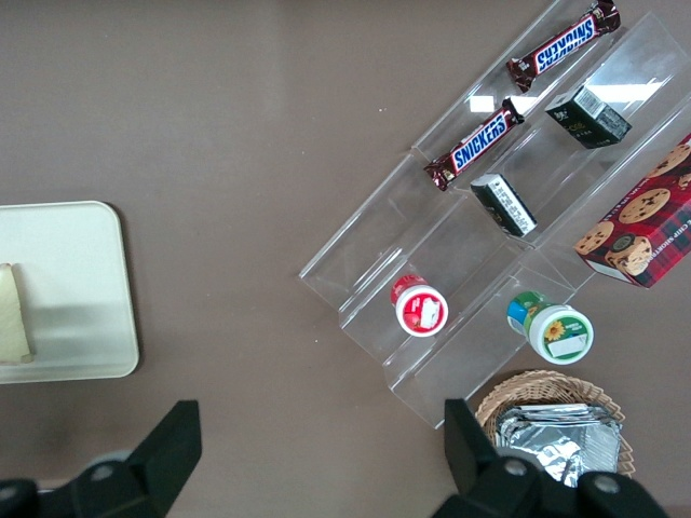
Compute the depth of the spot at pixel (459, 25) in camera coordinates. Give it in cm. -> Close to 55.8 cm.
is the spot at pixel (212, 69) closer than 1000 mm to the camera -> yes
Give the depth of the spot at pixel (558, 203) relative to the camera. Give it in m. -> 0.580 m, roughly.
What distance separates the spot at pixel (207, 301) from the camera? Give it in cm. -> 62.2 cm, roughly.
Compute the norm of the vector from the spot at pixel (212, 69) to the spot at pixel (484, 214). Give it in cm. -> About 41.5 cm, straight-line.
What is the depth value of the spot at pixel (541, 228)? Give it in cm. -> Approximately 55.5 cm.
